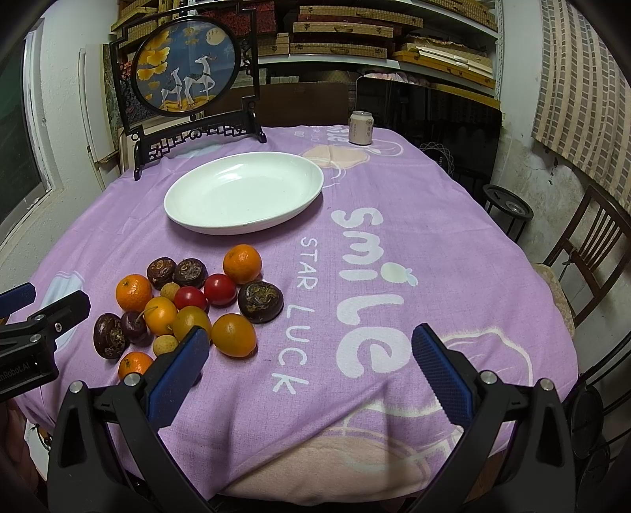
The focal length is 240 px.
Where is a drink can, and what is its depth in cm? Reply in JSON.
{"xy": [360, 123], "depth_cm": 55.4}
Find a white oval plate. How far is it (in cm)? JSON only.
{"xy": [244, 193], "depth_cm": 37.8}
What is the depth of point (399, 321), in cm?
20.9
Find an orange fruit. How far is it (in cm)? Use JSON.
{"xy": [241, 262], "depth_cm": 22.5}
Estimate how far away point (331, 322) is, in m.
0.213
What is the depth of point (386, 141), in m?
0.622
